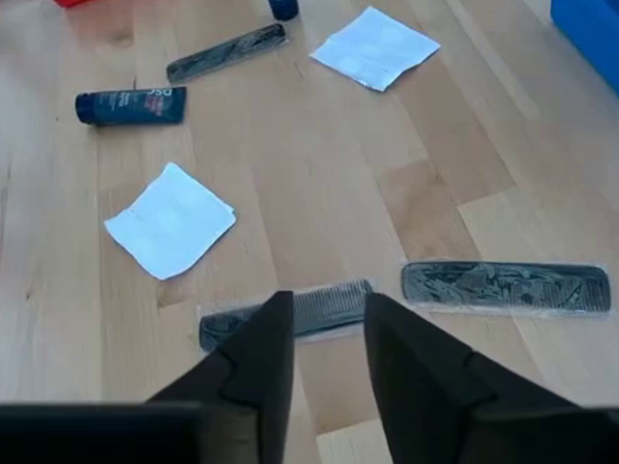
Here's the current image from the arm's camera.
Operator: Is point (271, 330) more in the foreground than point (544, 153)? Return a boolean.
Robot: true
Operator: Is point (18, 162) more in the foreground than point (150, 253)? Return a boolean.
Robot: false
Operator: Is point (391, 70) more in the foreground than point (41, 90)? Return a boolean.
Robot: true
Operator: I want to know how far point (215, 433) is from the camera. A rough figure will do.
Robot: around 4 centimetres
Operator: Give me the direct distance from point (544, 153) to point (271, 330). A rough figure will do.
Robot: around 33 centimetres
